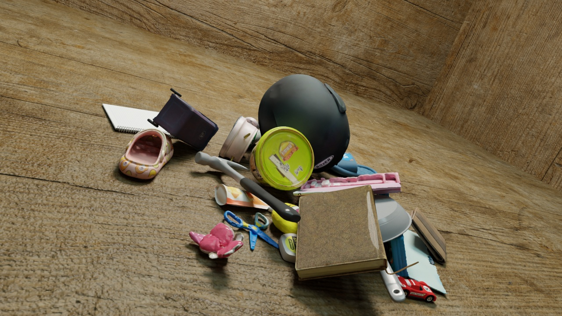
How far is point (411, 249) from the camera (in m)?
0.852
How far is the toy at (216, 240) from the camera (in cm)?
64.4
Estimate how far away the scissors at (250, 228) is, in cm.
76.2
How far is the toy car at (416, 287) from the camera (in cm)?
74.7
